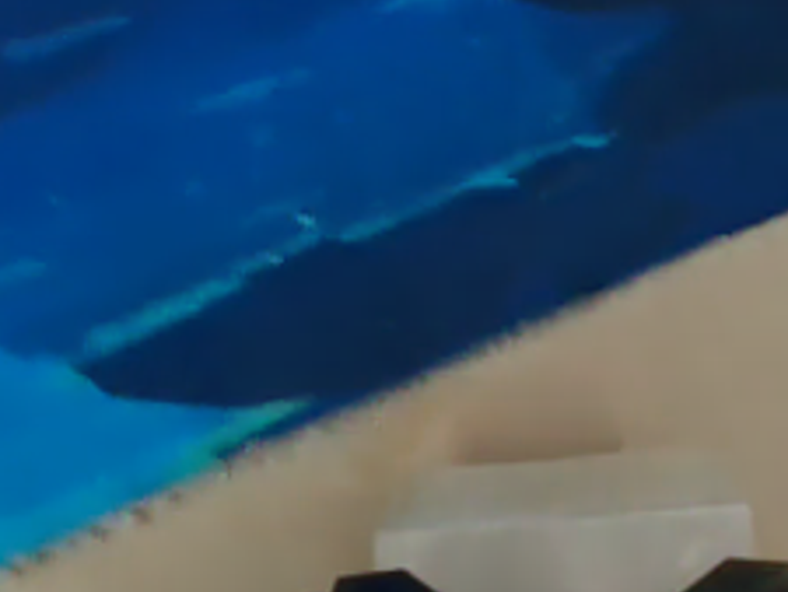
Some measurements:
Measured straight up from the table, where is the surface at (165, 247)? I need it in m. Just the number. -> 0.000
